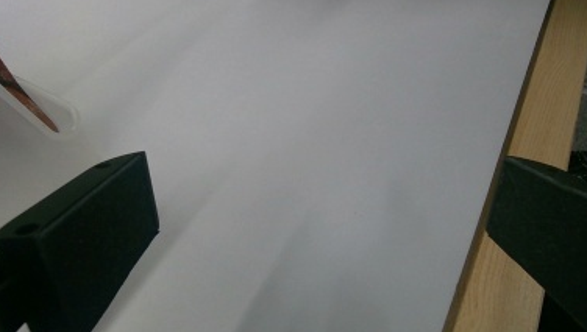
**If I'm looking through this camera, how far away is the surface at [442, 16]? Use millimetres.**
250

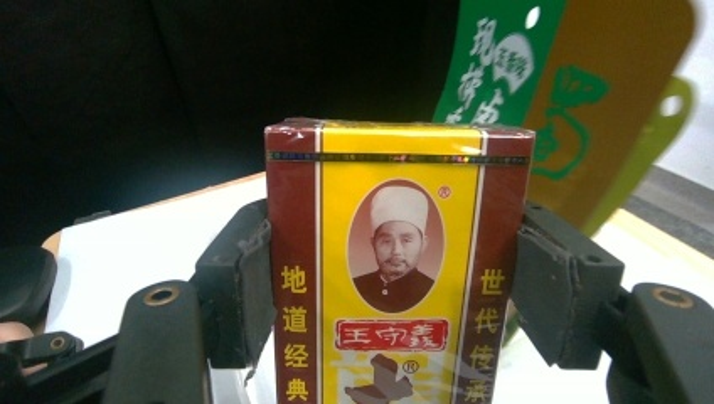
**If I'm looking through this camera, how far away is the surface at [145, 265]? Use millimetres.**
346

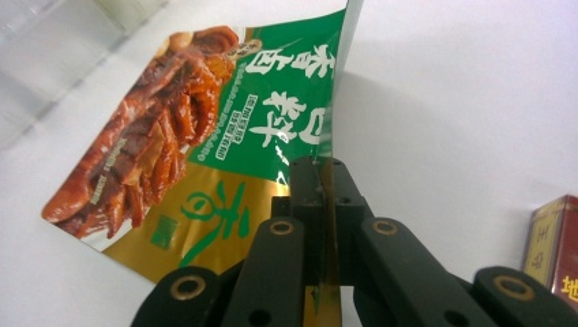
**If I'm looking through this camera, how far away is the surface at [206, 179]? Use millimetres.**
163

